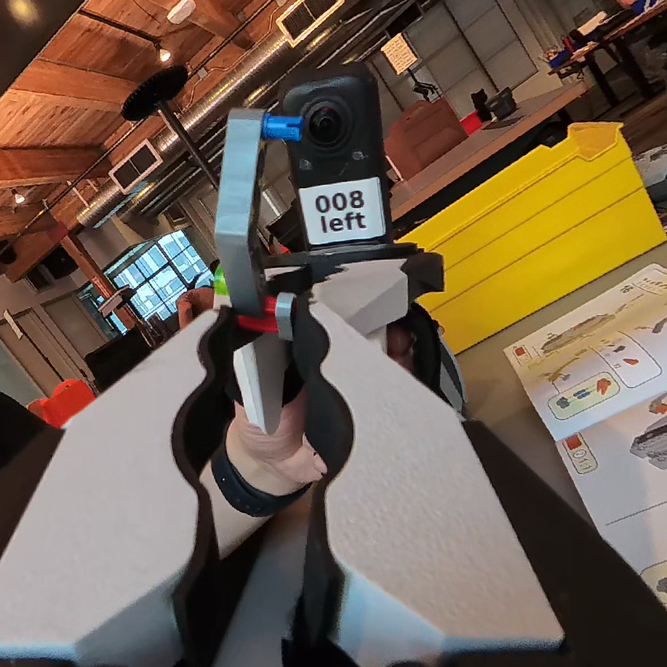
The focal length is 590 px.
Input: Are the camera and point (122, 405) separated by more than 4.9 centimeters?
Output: yep
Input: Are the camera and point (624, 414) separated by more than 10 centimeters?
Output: yep
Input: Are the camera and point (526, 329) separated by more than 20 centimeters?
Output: yep
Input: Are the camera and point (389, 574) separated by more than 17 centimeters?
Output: nope
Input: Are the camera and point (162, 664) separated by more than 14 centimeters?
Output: nope
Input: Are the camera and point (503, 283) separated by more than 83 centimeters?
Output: nope
